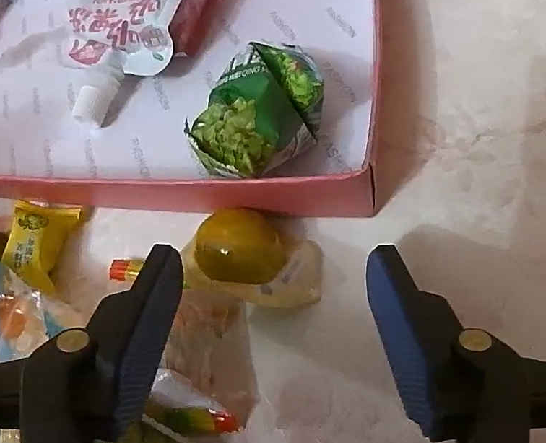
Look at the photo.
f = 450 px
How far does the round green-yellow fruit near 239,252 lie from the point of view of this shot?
Around 131 mm
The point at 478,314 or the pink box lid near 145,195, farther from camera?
The pink box lid near 145,195
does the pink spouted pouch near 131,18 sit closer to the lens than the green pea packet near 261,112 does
No
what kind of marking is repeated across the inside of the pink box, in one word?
lettering
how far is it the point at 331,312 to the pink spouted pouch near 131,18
Around 147 mm
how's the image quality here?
it's a bit soft and grainy, but bright enough to make things out.
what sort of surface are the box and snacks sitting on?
a pale beige, stone-like surface
